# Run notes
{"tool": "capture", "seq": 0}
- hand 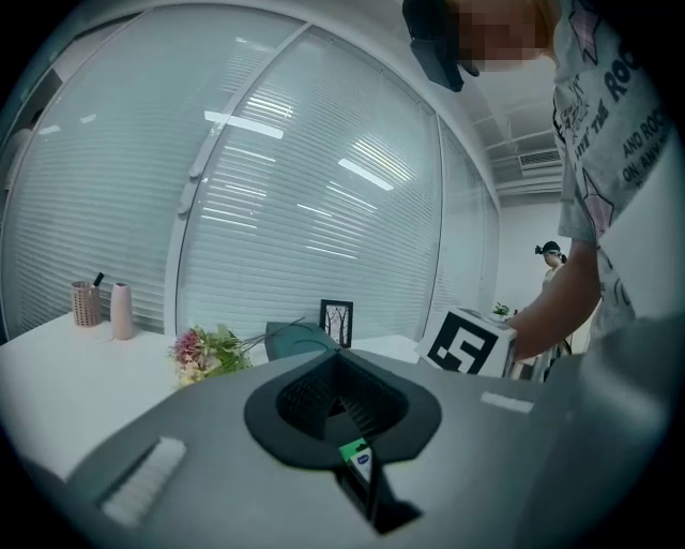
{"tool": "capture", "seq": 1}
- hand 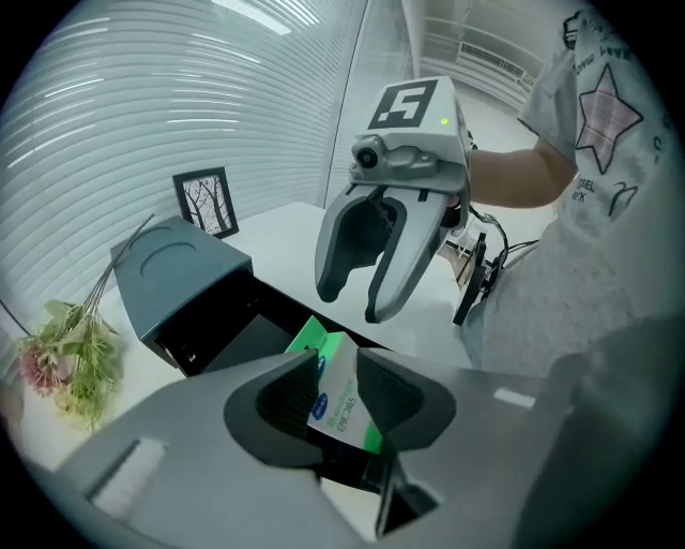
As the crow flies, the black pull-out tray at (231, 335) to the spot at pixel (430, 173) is 28.1 centimetres.
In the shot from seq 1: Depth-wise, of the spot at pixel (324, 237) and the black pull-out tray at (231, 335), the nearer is the spot at pixel (324, 237).
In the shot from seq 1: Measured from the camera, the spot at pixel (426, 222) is 9.5 centimetres away.
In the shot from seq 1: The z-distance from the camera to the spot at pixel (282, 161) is 47.7 centimetres.
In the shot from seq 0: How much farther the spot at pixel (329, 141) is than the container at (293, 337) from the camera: 13.2 centimetres.
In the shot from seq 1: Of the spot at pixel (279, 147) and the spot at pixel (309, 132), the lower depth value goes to the spot at pixel (279, 147).
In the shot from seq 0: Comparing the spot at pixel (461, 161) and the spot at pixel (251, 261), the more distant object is the spot at pixel (461, 161).
